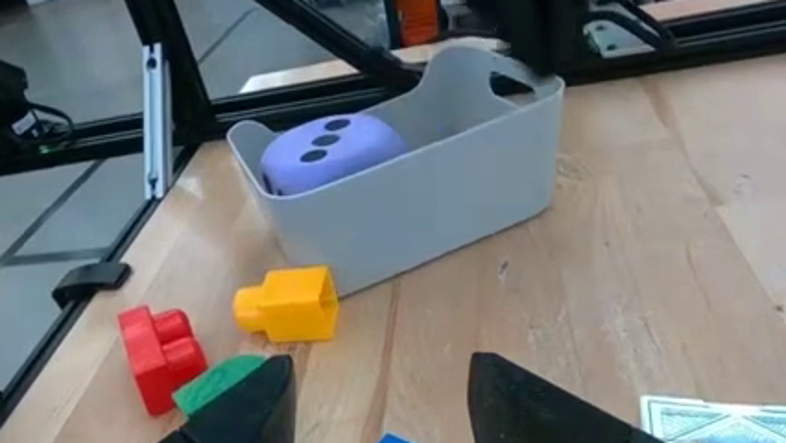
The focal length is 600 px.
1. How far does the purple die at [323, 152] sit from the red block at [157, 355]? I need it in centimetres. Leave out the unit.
14.9
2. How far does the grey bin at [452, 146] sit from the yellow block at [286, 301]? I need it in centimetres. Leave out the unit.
12.7
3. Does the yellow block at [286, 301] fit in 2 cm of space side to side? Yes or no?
no
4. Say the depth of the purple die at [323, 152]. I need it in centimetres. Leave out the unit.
35.1
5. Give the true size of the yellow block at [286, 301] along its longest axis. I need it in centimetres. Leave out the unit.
6.2
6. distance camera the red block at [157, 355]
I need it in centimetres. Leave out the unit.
32.2
